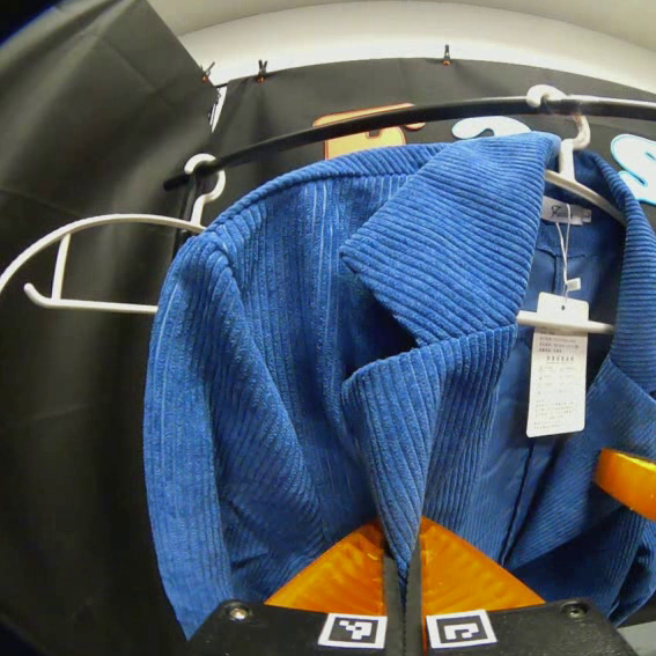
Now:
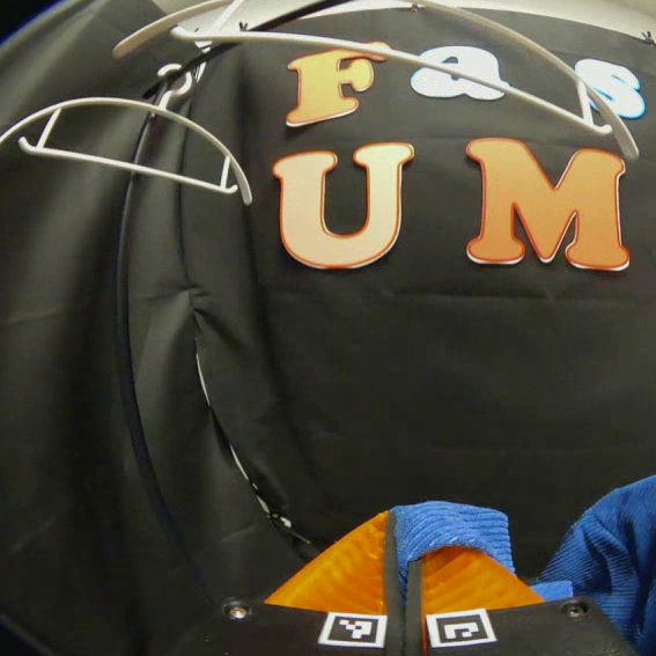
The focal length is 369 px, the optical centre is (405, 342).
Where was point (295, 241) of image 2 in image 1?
hidden
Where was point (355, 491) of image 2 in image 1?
hidden
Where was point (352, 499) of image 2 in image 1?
hidden
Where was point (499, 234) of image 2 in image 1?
hidden
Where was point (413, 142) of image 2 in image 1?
hidden
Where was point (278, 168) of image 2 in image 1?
hidden
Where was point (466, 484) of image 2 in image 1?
hidden
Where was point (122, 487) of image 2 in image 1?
[150, 564]
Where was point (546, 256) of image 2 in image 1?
hidden
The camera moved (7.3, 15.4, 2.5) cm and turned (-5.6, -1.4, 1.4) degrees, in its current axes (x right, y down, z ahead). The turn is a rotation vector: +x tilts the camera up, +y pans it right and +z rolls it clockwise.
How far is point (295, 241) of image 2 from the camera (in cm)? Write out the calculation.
Same point in image 1: hidden, so can't triangulate
Depth by eye: about 75.7 cm
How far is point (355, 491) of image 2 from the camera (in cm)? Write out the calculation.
Same point in image 1: hidden, so can't triangulate
Depth by eye: about 89.0 cm
